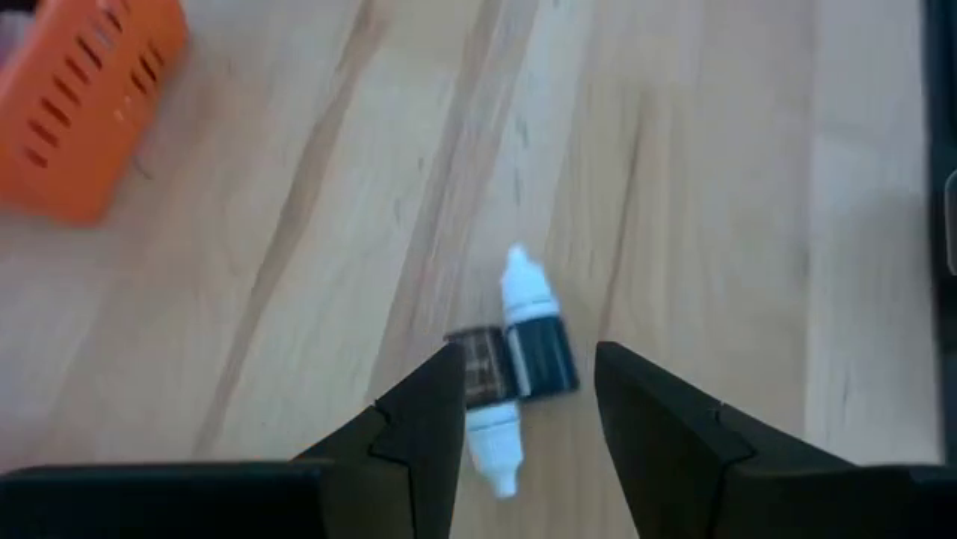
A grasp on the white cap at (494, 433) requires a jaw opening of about 0.014 m.
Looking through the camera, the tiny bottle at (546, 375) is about 0.139 m away.
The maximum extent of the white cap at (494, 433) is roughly 0.026 m.
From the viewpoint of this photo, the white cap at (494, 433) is 0.135 m away.
